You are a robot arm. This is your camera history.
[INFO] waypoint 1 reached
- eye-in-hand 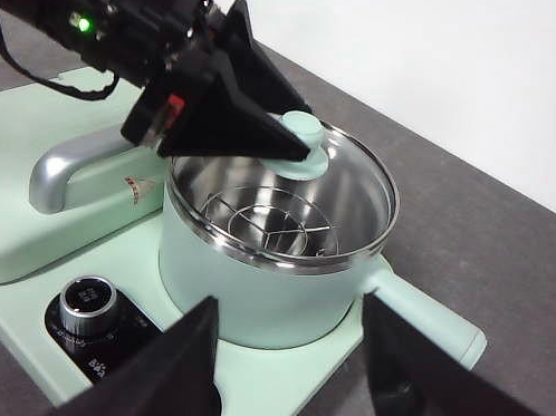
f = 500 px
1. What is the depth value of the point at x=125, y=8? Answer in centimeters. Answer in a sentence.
Along the camera's viewing axis, the point at x=125, y=8 is 23.9 cm out.
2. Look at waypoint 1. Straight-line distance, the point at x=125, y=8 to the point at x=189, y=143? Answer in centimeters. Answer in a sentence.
Taking depth into account, the point at x=125, y=8 and the point at x=189, y=143 are 7.5 cm apart.
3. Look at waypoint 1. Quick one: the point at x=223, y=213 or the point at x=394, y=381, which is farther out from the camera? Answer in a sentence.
Of the point at x=394, y=381 and the point at x=223, y=213, the camera is farther from the point at x=223, y=213.
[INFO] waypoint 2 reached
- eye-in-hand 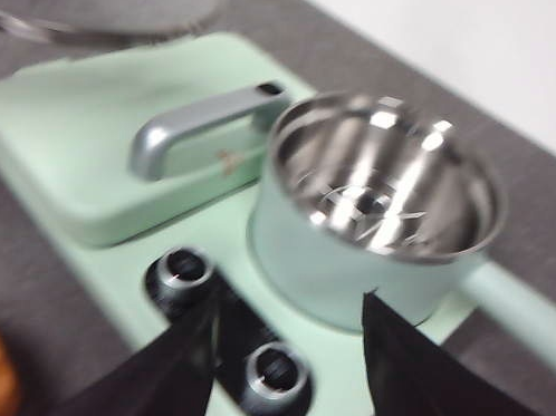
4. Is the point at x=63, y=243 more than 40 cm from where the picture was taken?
Nope.
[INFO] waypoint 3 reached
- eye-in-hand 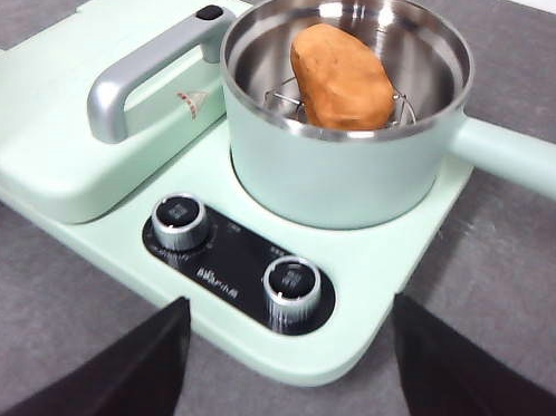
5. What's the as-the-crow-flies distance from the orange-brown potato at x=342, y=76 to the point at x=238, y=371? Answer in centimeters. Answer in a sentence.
The distance from the orange-brown potato at x=342, y=76 to the point at x=238, y=371 is 19.9 cm.
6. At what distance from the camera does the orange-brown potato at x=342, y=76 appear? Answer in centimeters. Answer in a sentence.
Looking through the camera, the orange-brown potato at x=342, y=76 is about 30.7 cm away.
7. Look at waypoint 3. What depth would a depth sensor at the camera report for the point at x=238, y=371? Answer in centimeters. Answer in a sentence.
The depth of the point at x=238, y=371 is 33.0 cm.
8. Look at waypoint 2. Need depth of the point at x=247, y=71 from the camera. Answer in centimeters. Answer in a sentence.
The distance between the lens and the point at x=247, y=71 is 46.9 cm.
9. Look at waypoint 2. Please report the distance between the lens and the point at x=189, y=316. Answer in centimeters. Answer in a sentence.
The camera is separated from the point at x=189, y=316 by 11.1 cm.
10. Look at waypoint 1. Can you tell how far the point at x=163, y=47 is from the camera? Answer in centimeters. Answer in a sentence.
The depth of the point at x=163, y=47 is 24.6 cm.
